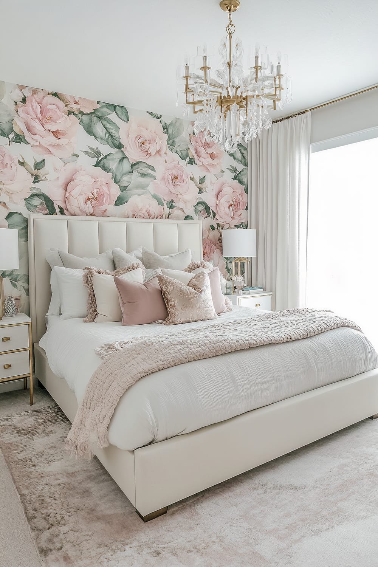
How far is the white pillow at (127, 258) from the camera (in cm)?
339.8
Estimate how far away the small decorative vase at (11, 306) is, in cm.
317.6
